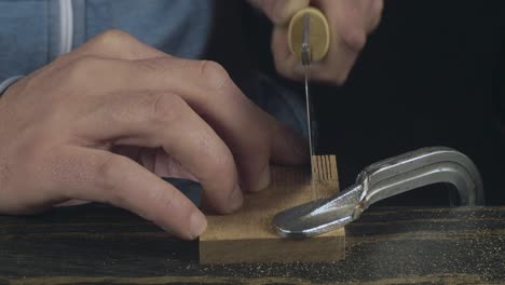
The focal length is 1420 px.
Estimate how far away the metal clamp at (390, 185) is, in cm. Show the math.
Endpoints: (274, 218), (481, 178)
Real size ≈ 8.9 cm
Size in the image = √((481 - 274)² + (218 - 178)²) = 211 px
Distance from the camera = focal length × real size / size in the image = 1420 × 8.9 / 211 = 59.9 cm
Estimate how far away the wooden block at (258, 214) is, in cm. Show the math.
Endpoints: (199, 237), (345, 236)
Real size ≈ 6.1 cm
Size in the image = √((345 - 199)² + (237 - 236)²) = 146 px
Distance from the camera = focal length × real size / size in the image = 1420 × 6.1 / 146 = 59.3 cm
